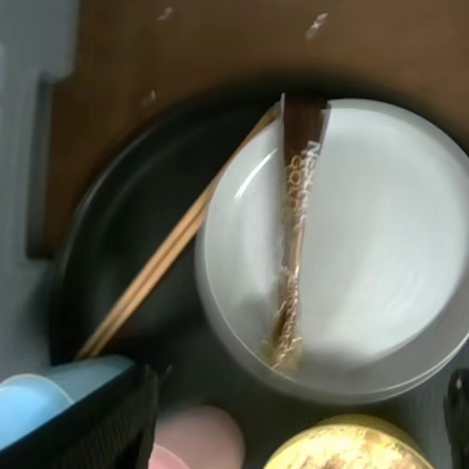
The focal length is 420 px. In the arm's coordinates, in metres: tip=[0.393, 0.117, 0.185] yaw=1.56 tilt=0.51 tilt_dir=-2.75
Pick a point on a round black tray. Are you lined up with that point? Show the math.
Round black tray: at (164, 167)
Spot straight below the gripper: (361, 297)
Offset right in the picture ~ -0.149 m
Offset up in the picture ~ 0.094 m
Picture right, in the arm's axes = (cos(yaw), sin(yaw)) = (cos(1.56), sin(1.56)) = (0.011, 1.000)
Picture up, in the arm's axes = (-sin(yaw), cos(yaw)) = (-1.000, 0.011)
Move = offset right * picture right + offset up * picture up = -0.149 * (0.011, 1.000) + 0.094 * (-1.000, 0.011) = (-0.096, -0.148) m
New position = tip + move = (0.393, 0.117) + (-0.096, -0.148) = (0.297, -0.031) m
Length of the move = sqrt((-0.096)**2 + (-0.148)**2) = 0.176 m
Lined up (within 0.02 m)? 0.176 >= 0.02, so no
